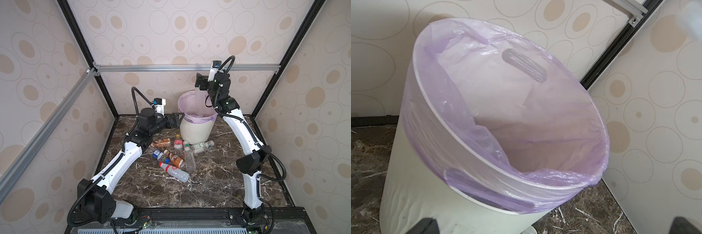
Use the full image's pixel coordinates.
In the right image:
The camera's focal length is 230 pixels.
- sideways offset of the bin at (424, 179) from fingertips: left by 12.2 centimetres
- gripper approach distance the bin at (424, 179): 10.9 centimetres
